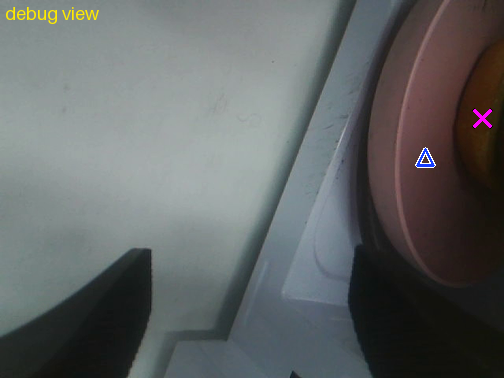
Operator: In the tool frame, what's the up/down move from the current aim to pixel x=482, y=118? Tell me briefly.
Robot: Around 0.5 inches up, I think.
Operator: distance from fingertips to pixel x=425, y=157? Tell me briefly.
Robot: Approximately 7.5 inches.
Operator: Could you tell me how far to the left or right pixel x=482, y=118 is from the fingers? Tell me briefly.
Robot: Probably 6.1 inches right.
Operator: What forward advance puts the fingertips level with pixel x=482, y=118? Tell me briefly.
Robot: It's 6.0 inches.
